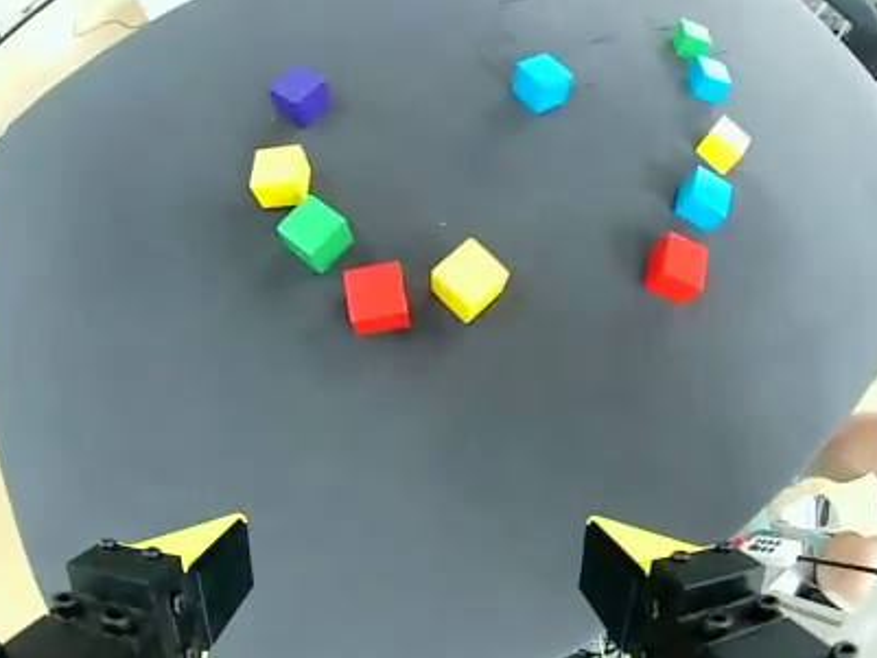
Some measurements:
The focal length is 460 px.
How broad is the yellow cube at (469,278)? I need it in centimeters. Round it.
Approximately 4 centimeters.
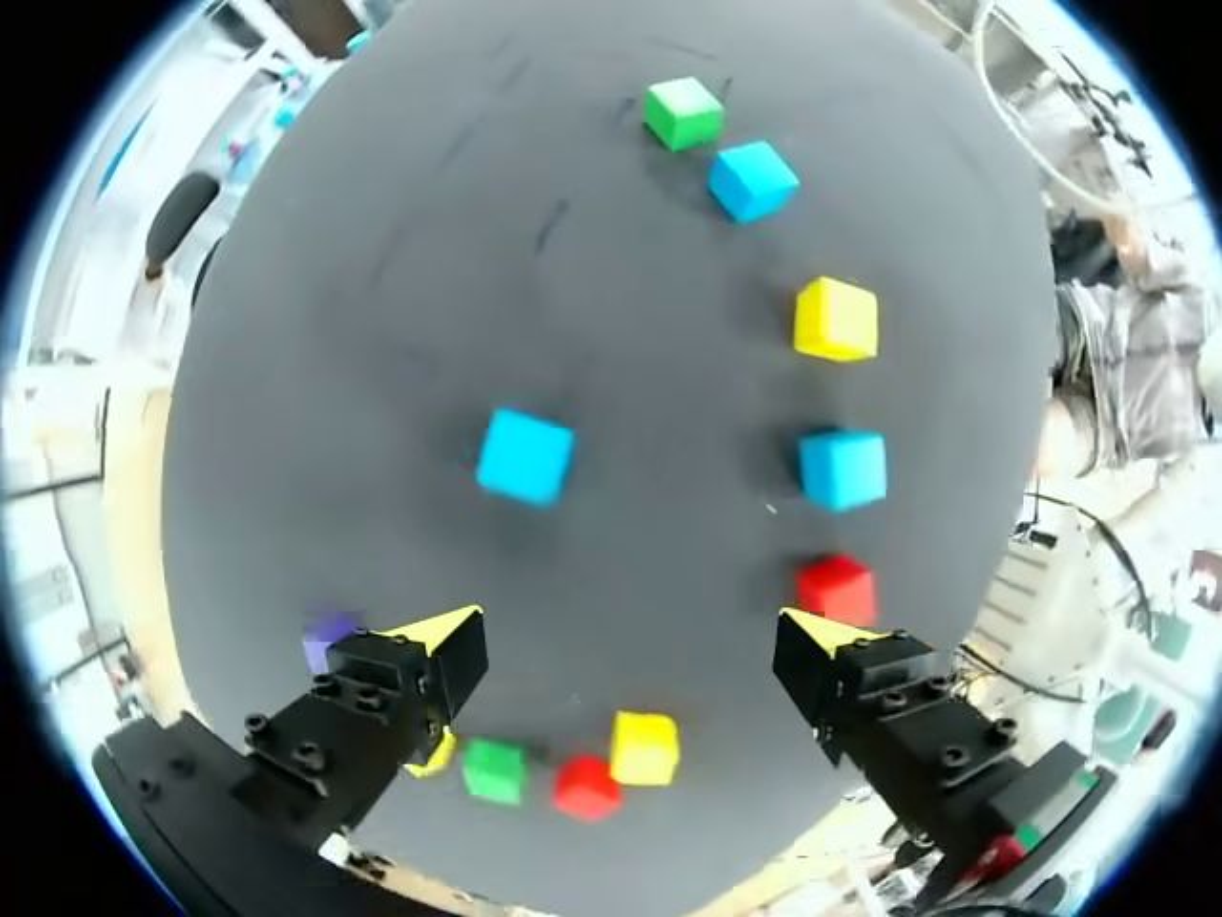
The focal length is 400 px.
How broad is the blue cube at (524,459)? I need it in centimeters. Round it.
Approximately 3 centimeters.
